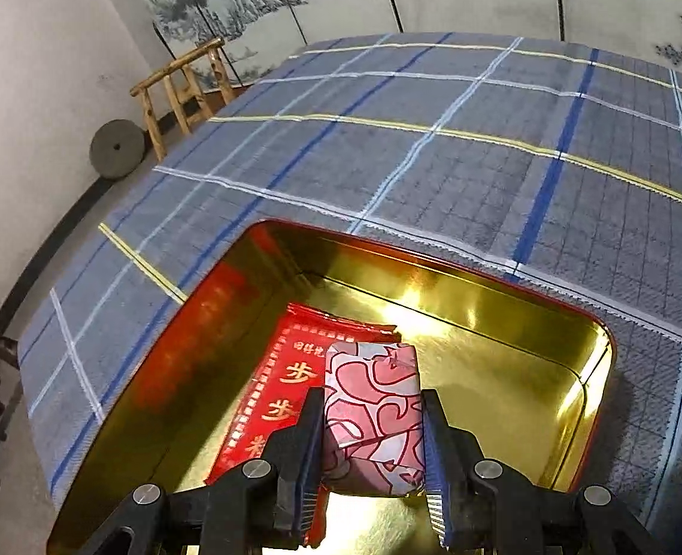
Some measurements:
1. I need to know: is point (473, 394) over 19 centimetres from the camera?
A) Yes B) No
B
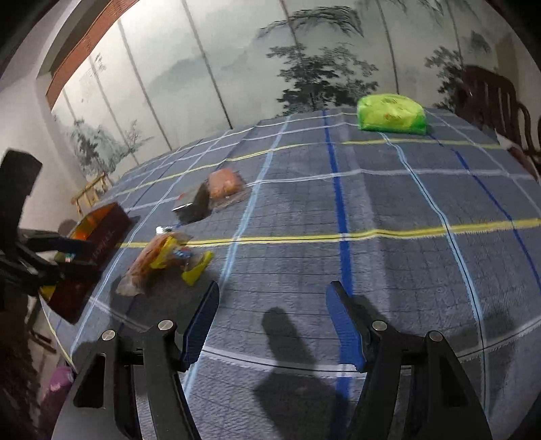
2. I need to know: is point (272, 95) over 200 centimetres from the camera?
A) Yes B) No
B
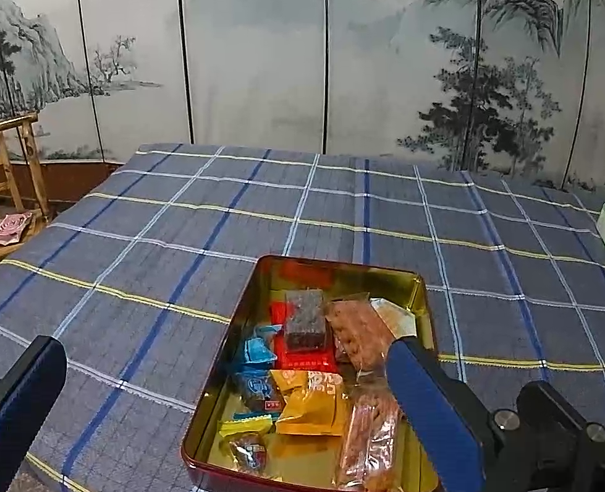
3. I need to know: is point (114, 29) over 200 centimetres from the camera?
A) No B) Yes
A
